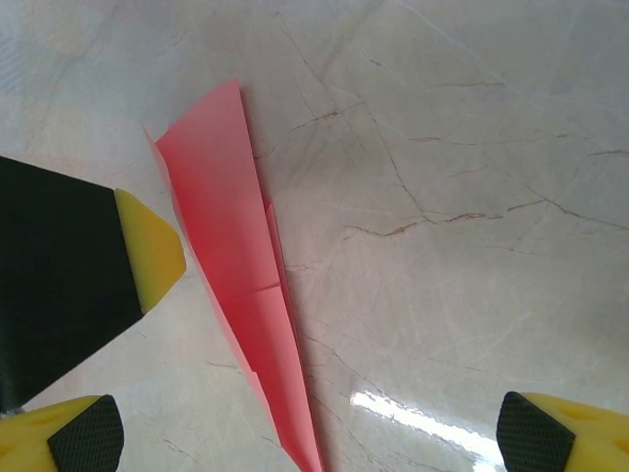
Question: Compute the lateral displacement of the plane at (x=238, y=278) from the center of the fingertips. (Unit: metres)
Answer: Left: 0.033 metres.

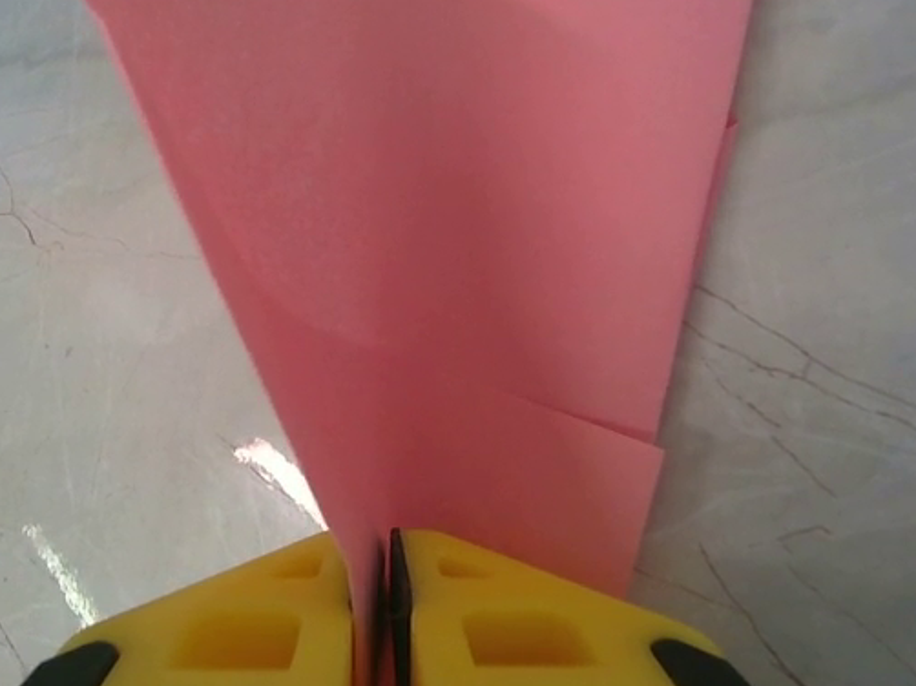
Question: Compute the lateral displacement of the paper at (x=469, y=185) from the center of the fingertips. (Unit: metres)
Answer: Right: 0.011 metres.

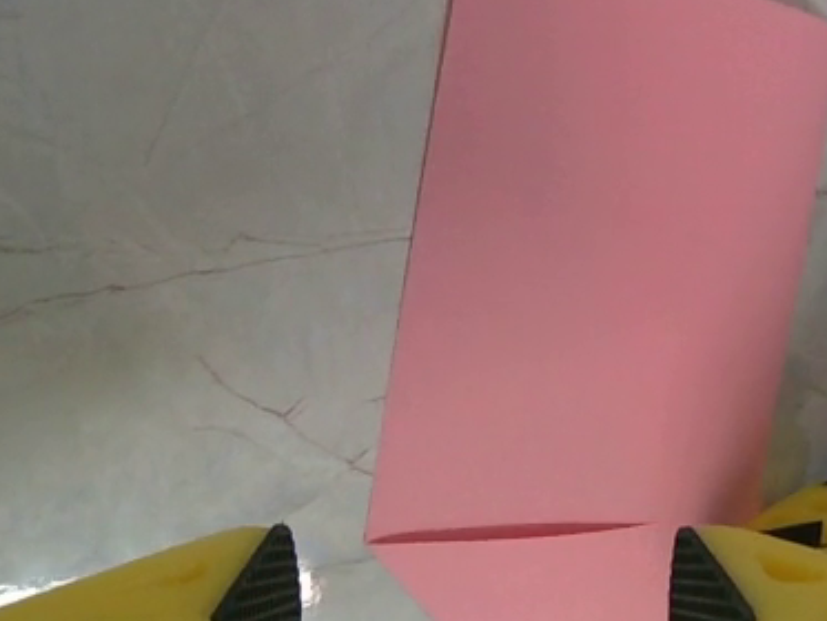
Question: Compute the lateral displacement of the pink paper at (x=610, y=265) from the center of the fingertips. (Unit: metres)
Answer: Right: 0.024 metres.

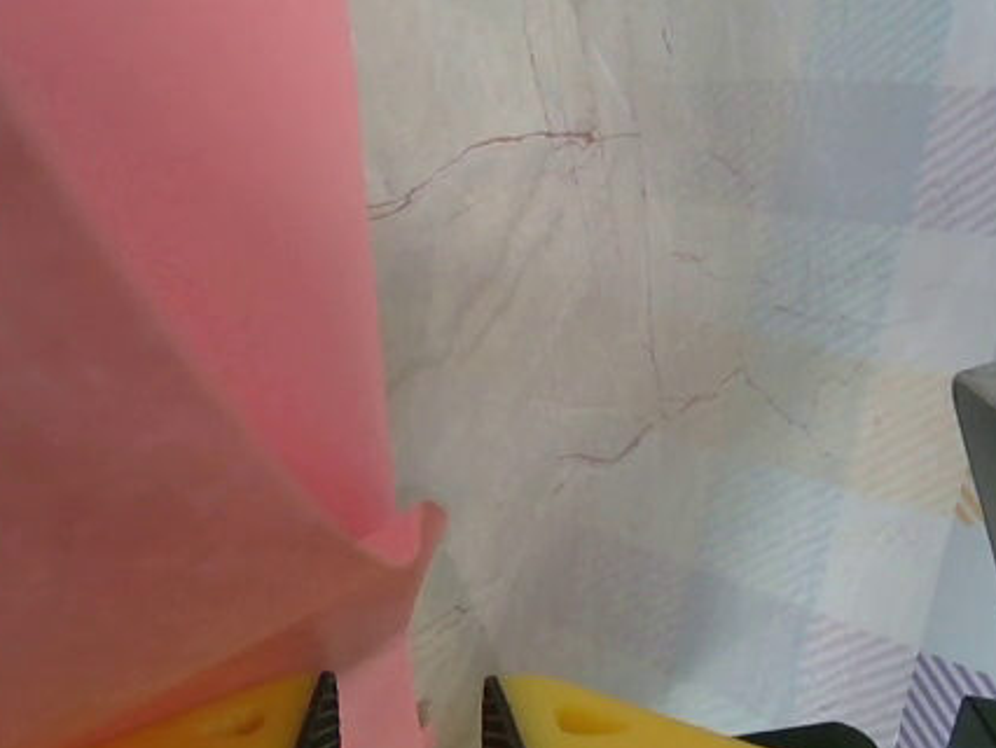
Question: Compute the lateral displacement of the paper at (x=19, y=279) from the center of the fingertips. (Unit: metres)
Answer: Left: 0.027 metres.

